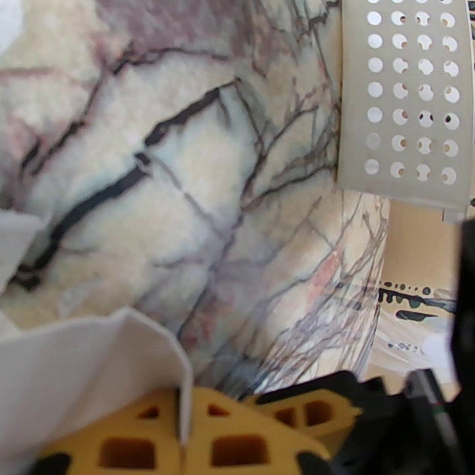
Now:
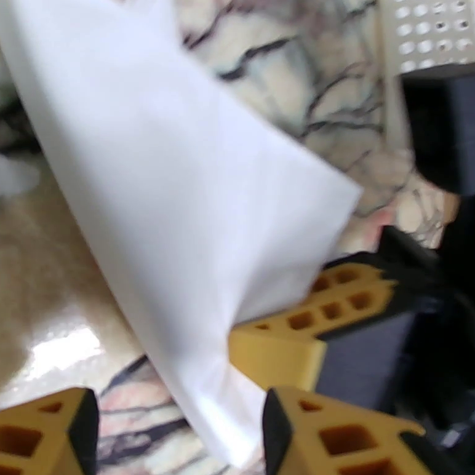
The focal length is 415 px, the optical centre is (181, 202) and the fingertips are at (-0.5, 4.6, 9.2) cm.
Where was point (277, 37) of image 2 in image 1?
[205, 91]
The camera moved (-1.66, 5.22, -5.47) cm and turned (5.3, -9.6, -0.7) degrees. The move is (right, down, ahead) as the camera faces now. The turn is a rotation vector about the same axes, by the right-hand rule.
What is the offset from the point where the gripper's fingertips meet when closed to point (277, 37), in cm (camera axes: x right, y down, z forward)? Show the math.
Same point in image 1: (205, 91)
Lens distortion: too large to triangulate
Estimated depth ~ 16.9 cm
Right of the camera ~ 4.3 cm
Down from the camera ~ -7.3 cm
Offset = (right, down, depth) - fingertips = (4.3, -7.3, 16.9) - (-0.5, 4.6, 9.2) = (4.8, -11.9, 7.7) cm
If I closed now, would that point be between the fingertips? no
